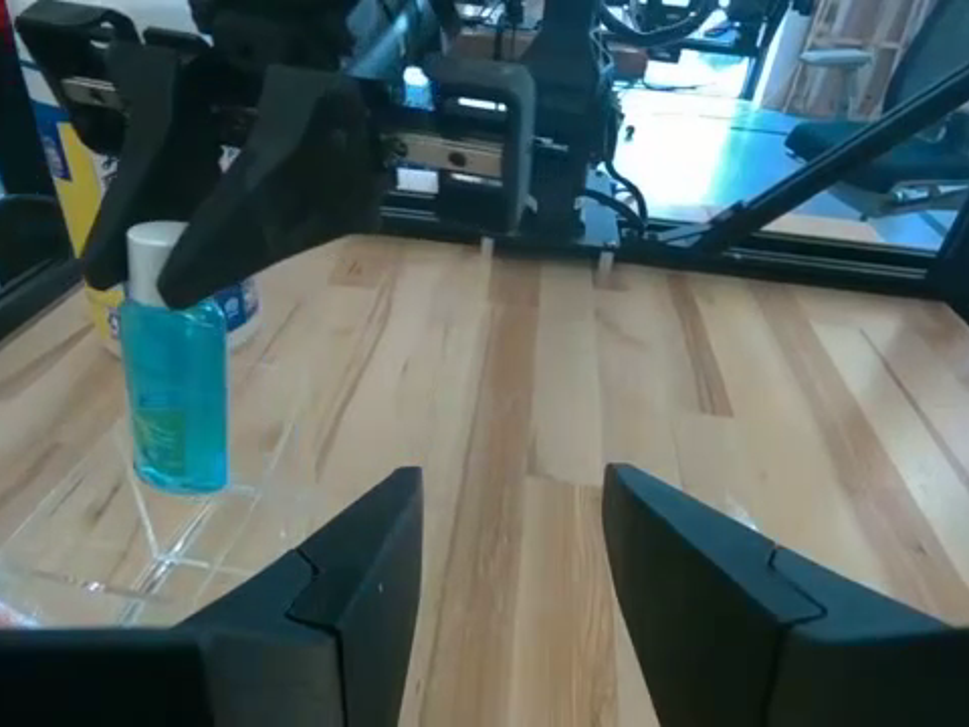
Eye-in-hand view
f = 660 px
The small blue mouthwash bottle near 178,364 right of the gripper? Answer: No
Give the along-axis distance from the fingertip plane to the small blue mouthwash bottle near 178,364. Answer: 0.092 metres
